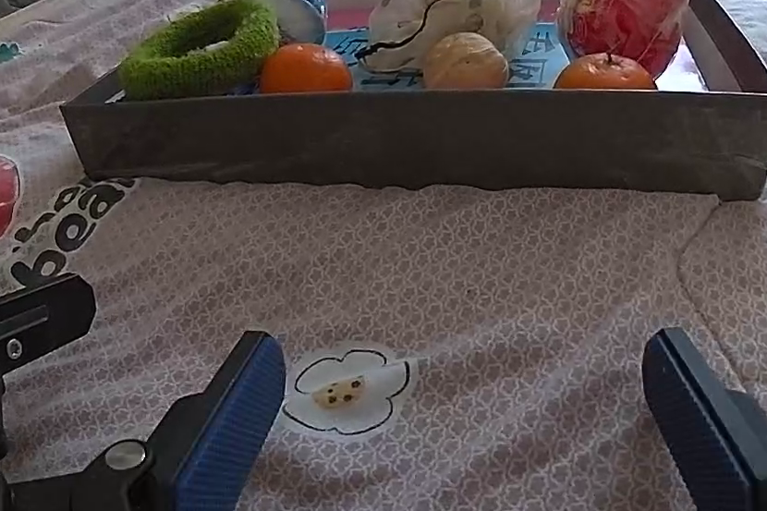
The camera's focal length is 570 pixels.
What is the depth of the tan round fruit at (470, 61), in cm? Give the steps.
True size ≈ 3.4 cm
Edges: (424, 61), (507, 61)
Size in the image = 507 - 424 = 83 px
Depth = focal length · true size / size in the image = 570 · 3.4 / 83 = 23.3 cm
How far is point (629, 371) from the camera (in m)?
0.13
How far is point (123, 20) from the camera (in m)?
0.43
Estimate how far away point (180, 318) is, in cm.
15.5
